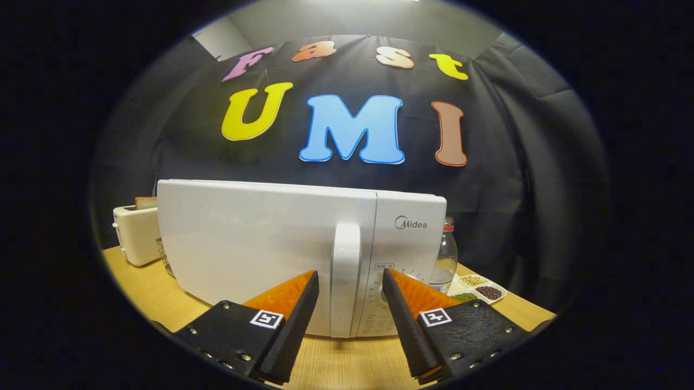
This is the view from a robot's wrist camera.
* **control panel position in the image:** (401, 260)
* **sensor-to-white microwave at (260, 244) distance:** 14.1 cm
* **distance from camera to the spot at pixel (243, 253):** 14.2 cm
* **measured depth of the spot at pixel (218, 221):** 13.7 cm
